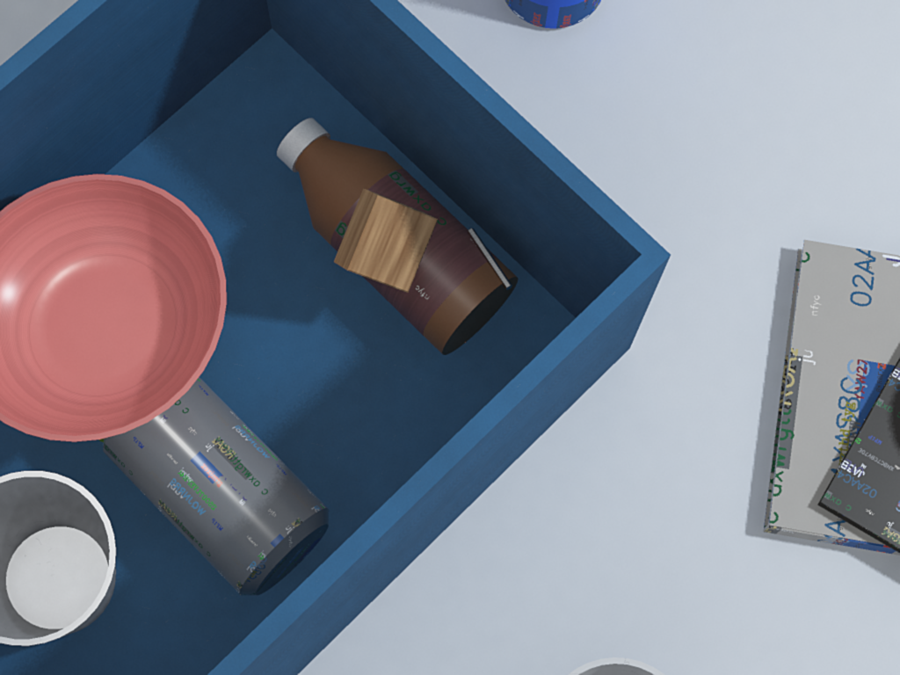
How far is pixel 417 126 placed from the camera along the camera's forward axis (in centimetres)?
96.2

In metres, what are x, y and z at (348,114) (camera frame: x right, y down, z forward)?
(-0.060, -0.133, 1.030)

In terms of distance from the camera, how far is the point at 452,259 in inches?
37.12

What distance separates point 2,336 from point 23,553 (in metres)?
0.124

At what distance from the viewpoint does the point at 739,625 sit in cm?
95.4

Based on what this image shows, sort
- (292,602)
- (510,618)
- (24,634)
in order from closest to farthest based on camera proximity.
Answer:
(292,602)
(24,634)
(510,618)

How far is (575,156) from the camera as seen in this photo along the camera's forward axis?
1.028 metres

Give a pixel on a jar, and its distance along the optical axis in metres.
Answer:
[222,489], 0.901 metres

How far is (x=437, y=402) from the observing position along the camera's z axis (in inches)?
38.69

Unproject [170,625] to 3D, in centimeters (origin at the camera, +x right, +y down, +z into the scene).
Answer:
(-15.3, 15.8, 94.6)

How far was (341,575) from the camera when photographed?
0.788 meters

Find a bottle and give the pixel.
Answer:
[450, 256]

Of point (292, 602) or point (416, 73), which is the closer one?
point (292, 602)

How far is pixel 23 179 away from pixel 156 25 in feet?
0.367

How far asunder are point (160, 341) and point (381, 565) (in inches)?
6.75

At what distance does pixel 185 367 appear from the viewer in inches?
35.50

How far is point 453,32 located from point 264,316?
211mm

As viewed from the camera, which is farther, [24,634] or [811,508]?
[811,508]

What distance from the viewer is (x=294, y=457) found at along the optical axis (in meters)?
0.973
